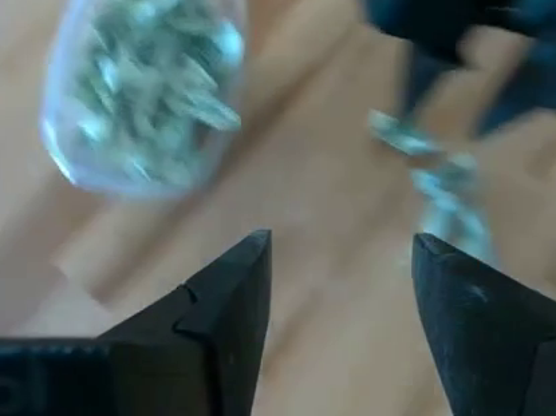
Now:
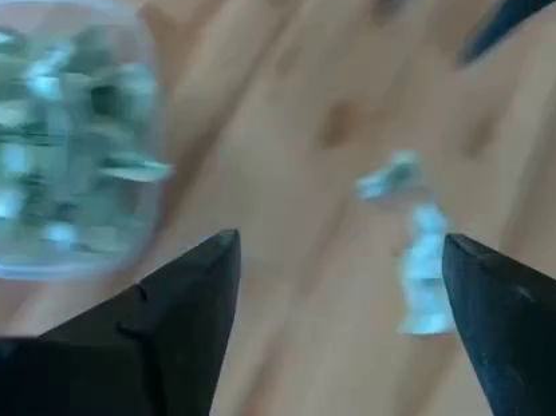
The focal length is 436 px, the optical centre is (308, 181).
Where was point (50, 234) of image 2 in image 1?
[127, 156]
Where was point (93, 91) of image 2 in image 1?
[188, 38]
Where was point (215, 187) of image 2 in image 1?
[275, 150]
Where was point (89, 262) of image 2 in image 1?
[155, 188]
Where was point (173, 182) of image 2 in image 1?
[239, 137]
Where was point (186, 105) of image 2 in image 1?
[266, 69]
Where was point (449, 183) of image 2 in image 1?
[503, 195]
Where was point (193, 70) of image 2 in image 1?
[278, 39]
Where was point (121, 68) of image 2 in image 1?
[216, 22]
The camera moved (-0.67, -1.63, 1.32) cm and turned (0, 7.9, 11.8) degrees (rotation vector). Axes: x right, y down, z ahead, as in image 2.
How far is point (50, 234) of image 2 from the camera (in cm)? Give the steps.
Match in image 1: (127, 156)
Lens distortion: small
Corrected for the turn = (127, 156) rotated by (0, -7.9, -11.8) degrees = (51, 201)
Shift in y = 201 - 234 = -33 px
Pixels from centre = 201 - 181 = 20 px
Depth = (focal length * move down - pixels from centre * move ahead) / shift = (436 * (-1.63) - 20 * 1.32) / (-33) = (-710.68 - 26.4) / (-33) = -737.08 / (-33) = 22.3 cm
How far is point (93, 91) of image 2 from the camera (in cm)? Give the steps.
Match in image 1: (188, 38)
Lens distortion: small
Corrected for the turn = (188, 38) rotated by (0, -7.9, -11.8) degrees = (92, 66)
Shift in y = 66 - 91 = -25 px
Pixels from centre = 66 - 181 = -115 px
Depth = (focal length * move down - pixels from centre * move ahead) / shift = (436 * (-1.63) - (-115) * 1.32) / (-25) = (-710.68 - (-151.8)) / (-25) = -558.88 / (-25) = 22.4 cm
